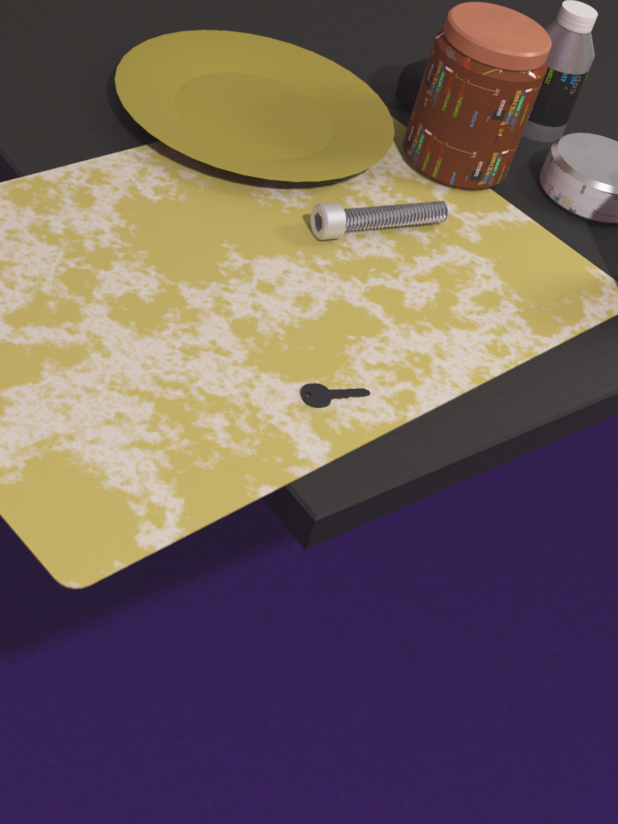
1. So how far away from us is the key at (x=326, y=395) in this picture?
73.5 cm
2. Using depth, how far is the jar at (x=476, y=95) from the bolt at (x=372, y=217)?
12.4 cm
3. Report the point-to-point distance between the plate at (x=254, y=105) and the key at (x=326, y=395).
33.1 cm
